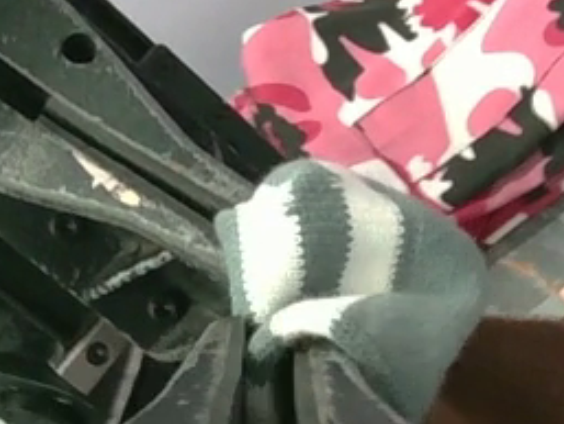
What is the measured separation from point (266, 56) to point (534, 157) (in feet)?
0.692

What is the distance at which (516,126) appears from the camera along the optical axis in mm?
462

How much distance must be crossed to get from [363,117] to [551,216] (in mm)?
124

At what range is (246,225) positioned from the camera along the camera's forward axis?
15.3 cm

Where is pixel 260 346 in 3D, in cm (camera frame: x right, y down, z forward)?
(-0.3, 1.8, 12.9)

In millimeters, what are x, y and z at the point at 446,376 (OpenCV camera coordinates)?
(27, 27, 155)

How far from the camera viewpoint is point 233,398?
0.107 m

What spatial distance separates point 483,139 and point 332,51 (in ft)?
0.498

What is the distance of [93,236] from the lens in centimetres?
22.1

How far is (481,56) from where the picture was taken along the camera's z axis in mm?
508

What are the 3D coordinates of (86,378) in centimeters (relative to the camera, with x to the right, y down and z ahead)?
(-4.9, 4.2, 23.8)

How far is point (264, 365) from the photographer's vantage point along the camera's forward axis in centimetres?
12.5

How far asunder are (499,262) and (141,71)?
28.4 centimetres

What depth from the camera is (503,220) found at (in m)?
0.465

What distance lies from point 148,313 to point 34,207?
3.6 centimetres

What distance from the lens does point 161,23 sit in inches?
27.89

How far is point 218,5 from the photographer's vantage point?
0.709 m

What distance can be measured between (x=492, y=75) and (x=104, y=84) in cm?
33.4
